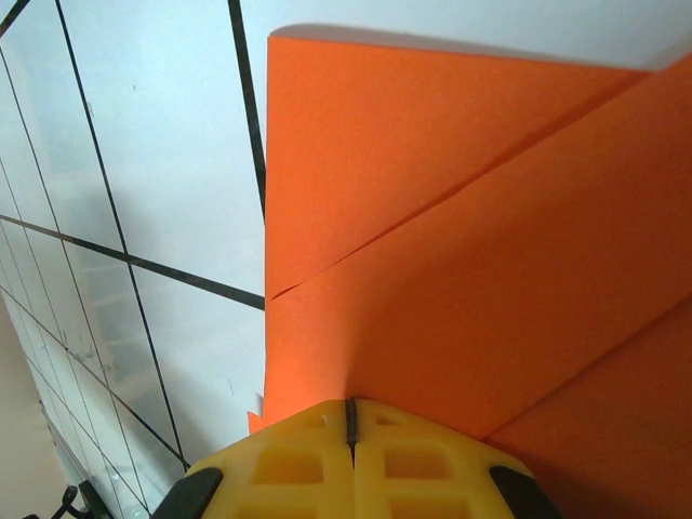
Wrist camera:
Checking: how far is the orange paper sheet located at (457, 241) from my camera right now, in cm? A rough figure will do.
6 cm
